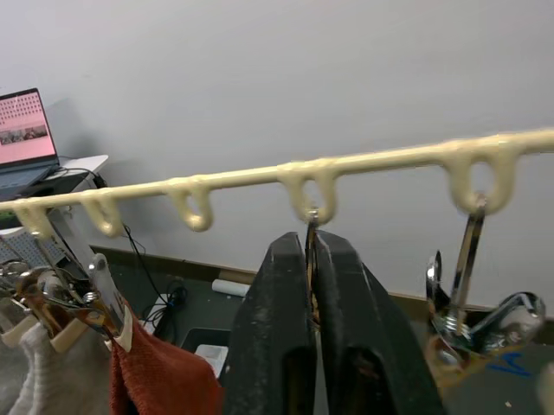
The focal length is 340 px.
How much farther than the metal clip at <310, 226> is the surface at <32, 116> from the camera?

86.9 cm

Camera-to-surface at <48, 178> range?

94.4 cm

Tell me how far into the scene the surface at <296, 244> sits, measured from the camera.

8.7 cm

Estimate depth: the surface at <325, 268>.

7.9 cm

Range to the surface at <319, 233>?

9.3 cm

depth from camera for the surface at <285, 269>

7.5 cm

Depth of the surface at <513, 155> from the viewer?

8.1 cm

